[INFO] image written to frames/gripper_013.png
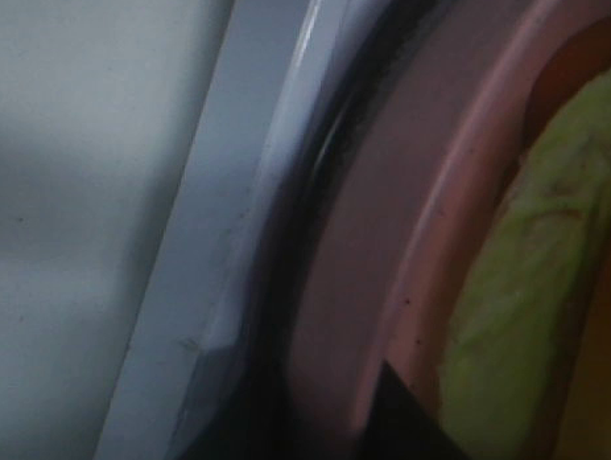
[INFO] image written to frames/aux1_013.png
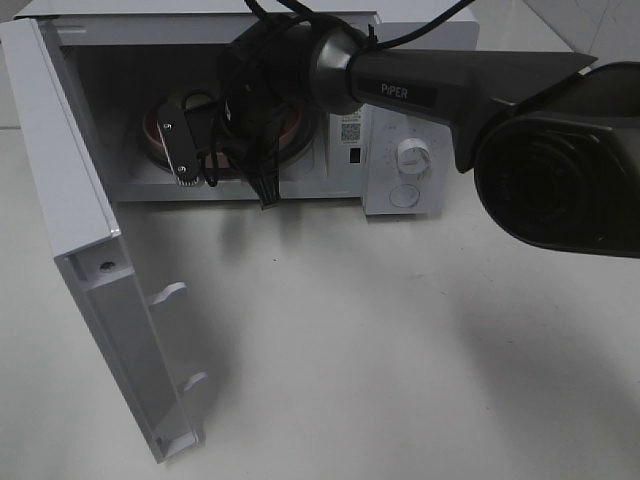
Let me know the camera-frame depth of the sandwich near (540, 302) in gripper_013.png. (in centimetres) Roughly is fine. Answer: Looks like 14cm.
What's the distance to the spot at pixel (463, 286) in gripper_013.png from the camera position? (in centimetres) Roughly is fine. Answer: Roughly 14cm.
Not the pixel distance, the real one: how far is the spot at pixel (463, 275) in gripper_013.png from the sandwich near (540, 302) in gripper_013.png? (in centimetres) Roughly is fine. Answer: Best guess: 2cm.
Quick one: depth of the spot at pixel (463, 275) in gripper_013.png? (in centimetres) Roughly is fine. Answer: The depth is 14cm.
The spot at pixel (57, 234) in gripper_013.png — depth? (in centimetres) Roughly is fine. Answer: I'd say 15cm.
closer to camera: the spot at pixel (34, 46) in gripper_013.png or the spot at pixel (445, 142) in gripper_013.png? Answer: That's the spot at pixel (445, 142) in gripper_013.png.
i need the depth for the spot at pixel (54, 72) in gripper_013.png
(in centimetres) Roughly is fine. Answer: About 14cm from the camera.
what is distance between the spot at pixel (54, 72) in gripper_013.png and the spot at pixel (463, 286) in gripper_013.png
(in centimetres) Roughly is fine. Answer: approx 10cm
